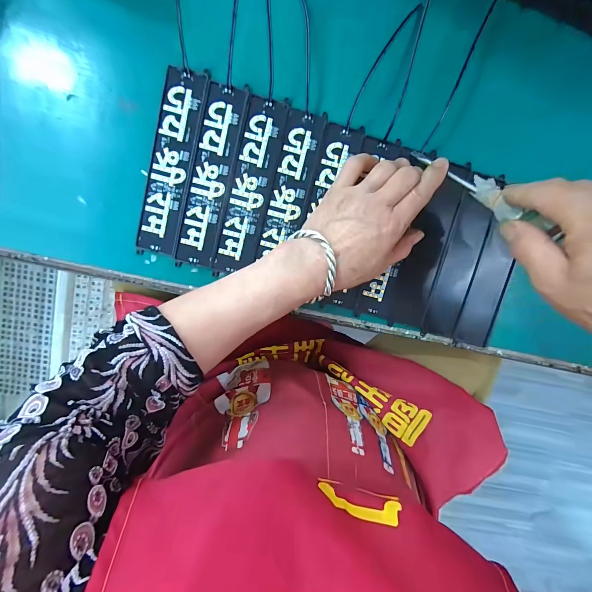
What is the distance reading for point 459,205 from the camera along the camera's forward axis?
1.016ft

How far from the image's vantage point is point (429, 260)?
1.052ft

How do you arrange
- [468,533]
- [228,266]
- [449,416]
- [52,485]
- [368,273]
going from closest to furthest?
[52,485]
[368,273]
[228,266]
[449,416]
[468,533]

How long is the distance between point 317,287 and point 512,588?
254mm

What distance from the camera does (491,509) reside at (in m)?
1.299

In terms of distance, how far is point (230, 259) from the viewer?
30.5 centimetres

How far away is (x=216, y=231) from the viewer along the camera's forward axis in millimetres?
299

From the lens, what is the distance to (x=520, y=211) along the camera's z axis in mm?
225

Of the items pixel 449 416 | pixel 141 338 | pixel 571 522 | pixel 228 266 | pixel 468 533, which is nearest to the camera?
pixel 141 338

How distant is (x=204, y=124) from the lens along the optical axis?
11.18 inches

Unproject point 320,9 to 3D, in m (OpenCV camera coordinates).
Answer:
(0.023, -0.266, 0.279)

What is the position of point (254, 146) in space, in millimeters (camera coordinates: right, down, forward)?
(-40, -145, 291)

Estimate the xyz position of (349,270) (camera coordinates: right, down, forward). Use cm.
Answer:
(4.7, -2.3, 26.5)

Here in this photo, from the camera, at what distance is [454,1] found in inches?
11.22

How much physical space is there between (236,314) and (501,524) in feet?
5.443

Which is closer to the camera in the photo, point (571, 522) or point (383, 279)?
point (383, 279)

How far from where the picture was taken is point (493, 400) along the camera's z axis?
1.308m

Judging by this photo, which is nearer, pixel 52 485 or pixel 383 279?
pixel 52 485

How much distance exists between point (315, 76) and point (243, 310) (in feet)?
0.769

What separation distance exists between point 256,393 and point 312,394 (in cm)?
6.3

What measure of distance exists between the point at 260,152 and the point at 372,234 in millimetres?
138

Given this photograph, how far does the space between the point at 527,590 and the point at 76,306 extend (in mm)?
1826

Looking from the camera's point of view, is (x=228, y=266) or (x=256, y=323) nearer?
(x=256, y=323)
